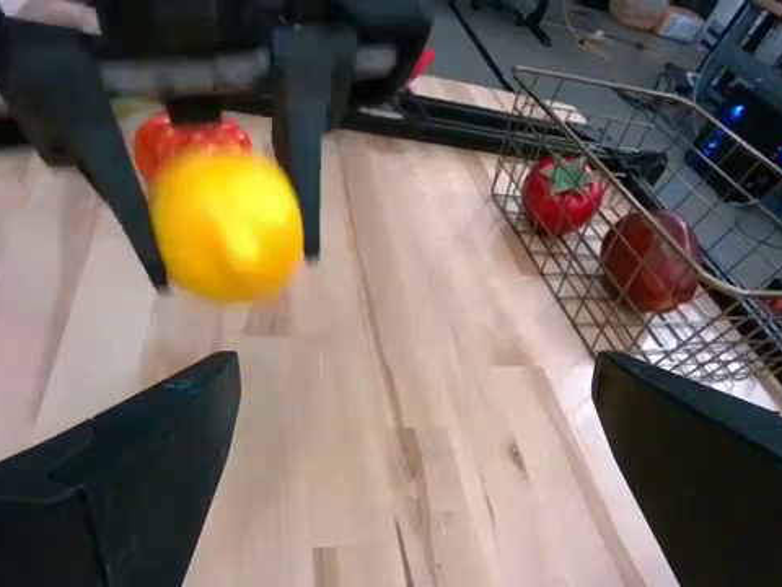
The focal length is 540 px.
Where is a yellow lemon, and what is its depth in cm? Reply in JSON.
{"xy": [225, 209], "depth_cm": 15.9}
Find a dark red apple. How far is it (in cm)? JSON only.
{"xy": [649, 274], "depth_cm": 42.6}
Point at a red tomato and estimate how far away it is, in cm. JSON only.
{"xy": [160, 139], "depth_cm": 36.3}
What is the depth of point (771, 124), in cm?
290.5
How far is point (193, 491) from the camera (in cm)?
8.6
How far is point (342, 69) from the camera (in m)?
0.20
